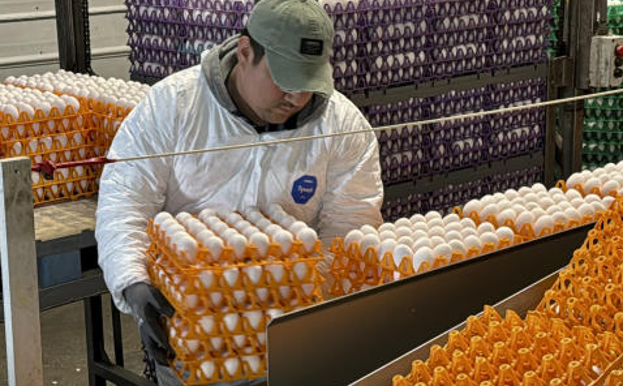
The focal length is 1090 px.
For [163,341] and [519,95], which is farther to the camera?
[519,95]

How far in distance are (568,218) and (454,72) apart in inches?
100

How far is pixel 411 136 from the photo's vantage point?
18.9ft

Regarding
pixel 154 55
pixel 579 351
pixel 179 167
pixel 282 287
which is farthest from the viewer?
pixel 154 55

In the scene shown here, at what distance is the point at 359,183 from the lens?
386 centimetres

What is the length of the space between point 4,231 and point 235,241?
1.27 meters

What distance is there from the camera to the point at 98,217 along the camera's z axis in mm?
3580

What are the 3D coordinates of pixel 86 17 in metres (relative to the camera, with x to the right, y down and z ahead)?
(-1.21, -0.94, 5.83)

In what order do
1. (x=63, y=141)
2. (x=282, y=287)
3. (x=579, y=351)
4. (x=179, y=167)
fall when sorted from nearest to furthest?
(x=579, y=351)
(x=282, y=287)
(x=179, y=167)
(x=63, y=141)

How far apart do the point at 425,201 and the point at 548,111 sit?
1.03 m

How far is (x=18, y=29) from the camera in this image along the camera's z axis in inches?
321

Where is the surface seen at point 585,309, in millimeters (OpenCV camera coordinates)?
(670, 286, 2679)

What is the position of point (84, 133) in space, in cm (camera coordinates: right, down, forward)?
(-98, -25, 464)

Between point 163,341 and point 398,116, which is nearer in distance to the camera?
point 163,341

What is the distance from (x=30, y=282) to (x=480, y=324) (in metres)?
1.26

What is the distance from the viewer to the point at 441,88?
584 cm

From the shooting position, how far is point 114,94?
477 centimetres

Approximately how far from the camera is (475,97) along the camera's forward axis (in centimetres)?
614

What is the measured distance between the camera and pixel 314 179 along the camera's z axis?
12.4ft

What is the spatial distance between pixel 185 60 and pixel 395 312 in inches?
118

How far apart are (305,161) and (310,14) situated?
21.2 inches

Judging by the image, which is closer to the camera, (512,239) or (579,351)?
(579,351)

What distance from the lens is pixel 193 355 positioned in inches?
121
